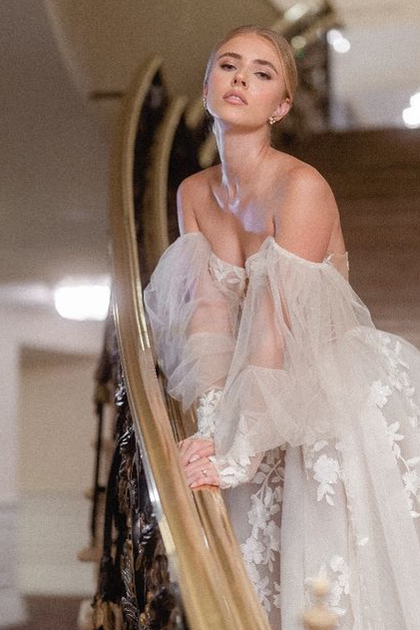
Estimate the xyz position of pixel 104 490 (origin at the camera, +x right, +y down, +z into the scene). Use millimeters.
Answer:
(-385, 641, 4172)

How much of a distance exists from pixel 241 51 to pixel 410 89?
1700 centimetres

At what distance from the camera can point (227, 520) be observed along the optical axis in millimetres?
2212

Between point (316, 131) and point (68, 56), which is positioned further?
point (316, 131)

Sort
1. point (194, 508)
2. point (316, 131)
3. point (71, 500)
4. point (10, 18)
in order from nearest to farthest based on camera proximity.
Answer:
point (194, 508)
point (10, 18)
point (316, 131)
point (71, 500)

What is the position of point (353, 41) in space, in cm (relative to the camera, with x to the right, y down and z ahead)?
(203, -386, 1628)

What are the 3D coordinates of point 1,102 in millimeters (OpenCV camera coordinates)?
(-999, -1020, 5558)

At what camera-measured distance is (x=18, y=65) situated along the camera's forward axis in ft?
17.0

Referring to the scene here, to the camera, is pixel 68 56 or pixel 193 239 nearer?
pixel 193 239

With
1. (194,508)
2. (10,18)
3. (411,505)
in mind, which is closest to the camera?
(194,508)

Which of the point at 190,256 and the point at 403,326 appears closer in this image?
the point at 190,256

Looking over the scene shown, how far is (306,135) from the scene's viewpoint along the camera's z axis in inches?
349

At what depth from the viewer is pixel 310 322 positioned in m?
2.48

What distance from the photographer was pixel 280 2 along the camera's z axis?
13.9 meters

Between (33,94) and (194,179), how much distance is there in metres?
2.83

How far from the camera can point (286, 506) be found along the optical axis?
246 cm

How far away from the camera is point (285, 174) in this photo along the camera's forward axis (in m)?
2.61

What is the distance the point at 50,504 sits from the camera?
44.3 feet

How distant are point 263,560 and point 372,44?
48.6ft

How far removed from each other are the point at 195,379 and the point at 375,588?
62cm

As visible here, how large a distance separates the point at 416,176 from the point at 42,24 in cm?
349

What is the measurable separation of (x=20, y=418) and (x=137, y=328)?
11.3m

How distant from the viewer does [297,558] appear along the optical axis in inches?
94.1
